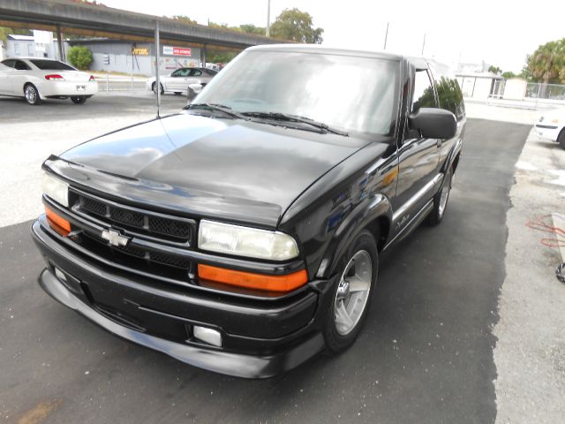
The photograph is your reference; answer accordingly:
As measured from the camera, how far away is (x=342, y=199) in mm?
2236

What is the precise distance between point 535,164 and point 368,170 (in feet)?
28.2

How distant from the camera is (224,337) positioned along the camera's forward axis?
2031 millimetres

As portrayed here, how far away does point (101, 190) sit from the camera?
215cm

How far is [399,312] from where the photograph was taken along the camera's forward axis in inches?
130

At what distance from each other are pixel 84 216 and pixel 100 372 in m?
0.91

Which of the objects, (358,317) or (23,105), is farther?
(23,105)

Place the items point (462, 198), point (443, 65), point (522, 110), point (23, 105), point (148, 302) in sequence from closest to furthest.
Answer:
point (148, 302) → point (443, 65) → point (462, 198) → point (23, 105) → point (522, 110)

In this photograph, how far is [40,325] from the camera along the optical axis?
9.43 feet

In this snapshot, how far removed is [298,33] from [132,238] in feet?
259

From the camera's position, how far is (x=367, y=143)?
2.74 meters

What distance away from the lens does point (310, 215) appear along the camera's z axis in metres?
2.01

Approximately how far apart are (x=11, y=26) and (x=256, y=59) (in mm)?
25310

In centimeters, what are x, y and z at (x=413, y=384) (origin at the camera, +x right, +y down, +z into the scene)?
(76, 100, 253)

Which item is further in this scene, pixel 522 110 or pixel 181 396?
pixel 522 110

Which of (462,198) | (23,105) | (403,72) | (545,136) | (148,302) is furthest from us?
(23,105)

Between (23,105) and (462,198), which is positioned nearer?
(462,198)

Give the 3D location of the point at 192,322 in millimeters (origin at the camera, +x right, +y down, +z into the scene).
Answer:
(-418, 511, 2008)

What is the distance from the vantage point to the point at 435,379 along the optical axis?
2.58 m

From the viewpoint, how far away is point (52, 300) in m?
3.15

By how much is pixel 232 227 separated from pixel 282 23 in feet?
258

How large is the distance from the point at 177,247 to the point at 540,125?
42.0 feet

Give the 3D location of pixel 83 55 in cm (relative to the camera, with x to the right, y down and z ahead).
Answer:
(-2287, -1800, 4997)
